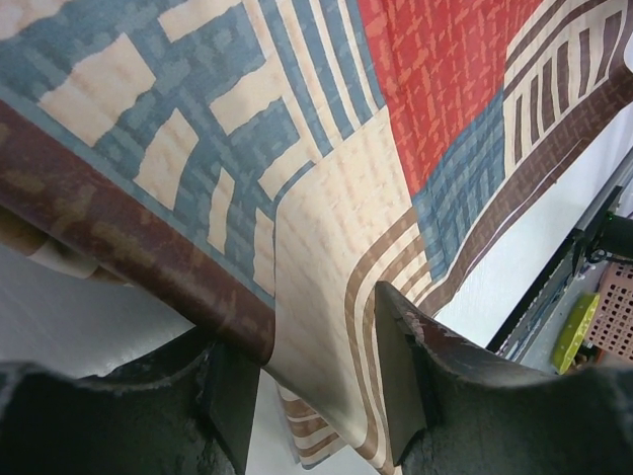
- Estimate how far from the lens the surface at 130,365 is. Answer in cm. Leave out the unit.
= 7.5
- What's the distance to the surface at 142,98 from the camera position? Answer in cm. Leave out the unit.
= 9.3
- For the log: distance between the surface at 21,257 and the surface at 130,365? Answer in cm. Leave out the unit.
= 4.2
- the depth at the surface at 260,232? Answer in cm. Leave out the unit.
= 13.1
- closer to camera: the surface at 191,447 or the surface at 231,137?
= surface at 191,447
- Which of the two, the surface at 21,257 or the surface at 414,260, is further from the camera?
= surface at 414,260
